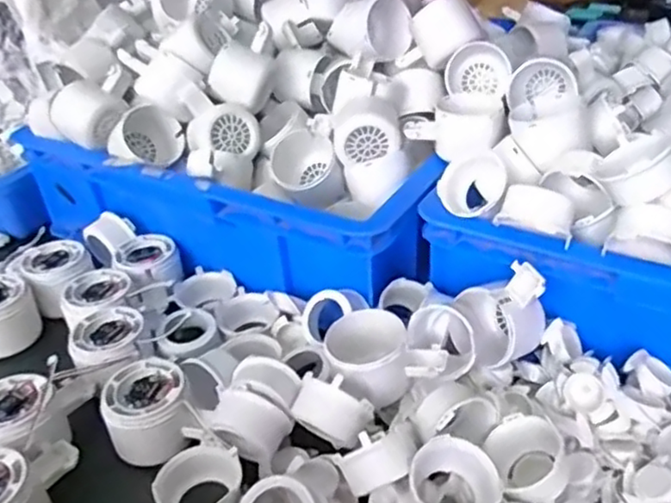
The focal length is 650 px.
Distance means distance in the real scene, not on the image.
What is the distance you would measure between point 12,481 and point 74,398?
0.091m

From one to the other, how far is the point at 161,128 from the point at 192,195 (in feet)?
0.364

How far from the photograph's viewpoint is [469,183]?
1.673 feet

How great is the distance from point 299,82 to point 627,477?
0.446 m

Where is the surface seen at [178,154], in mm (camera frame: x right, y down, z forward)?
(-146, -91, 622)

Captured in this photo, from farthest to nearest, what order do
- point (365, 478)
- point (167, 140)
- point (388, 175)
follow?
point (167, 140) > point (388, 175) > point (365, 478)

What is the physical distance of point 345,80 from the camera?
0.584 meters

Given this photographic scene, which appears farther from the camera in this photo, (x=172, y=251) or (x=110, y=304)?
(x=172, y=251)

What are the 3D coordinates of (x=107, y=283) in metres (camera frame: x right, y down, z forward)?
(-0.193, 0.027, 0.574)

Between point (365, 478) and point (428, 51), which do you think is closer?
point (365, 478)

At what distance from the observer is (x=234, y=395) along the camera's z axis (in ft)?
1.450

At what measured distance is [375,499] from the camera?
42.1 centimetres

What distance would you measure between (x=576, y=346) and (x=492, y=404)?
0.294 feet

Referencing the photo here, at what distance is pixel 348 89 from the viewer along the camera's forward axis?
1.912 feet

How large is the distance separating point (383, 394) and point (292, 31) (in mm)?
380

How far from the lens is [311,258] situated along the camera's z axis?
0.533 metres

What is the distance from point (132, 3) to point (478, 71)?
1.252ft

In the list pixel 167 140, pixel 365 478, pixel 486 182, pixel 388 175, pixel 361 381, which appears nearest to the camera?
pixel 365 478

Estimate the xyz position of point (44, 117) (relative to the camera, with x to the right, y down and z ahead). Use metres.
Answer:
(-0.271, -0.126, 0.631)

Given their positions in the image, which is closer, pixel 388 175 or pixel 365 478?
pixel 365 478

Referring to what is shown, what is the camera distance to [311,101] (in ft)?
2.120

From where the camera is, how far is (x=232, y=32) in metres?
0.643

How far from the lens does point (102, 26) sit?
0.691 metres
